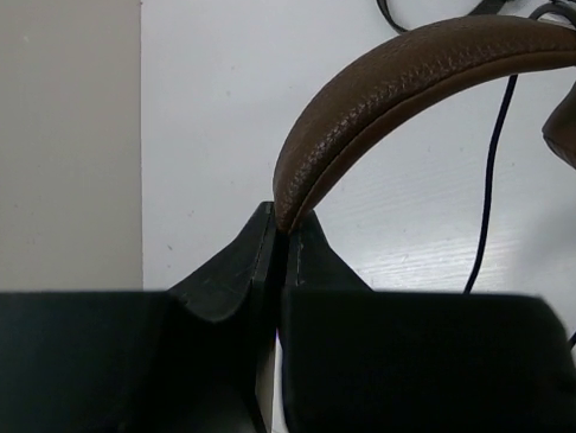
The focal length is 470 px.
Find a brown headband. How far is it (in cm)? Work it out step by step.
Location: (440, 59)
Opposite edges: (275, 172), (538, 22)
Span in the image = √((538 - 275)² + (172 - 22)²) = 303 px
Actual span ≈ 6.9 cm
Depth = focal length × actual span / span in the image = 470 × 6.9 / 303 = 10.7 cm
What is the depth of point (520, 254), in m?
0.38
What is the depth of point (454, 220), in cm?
40.9
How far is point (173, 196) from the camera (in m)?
0.58
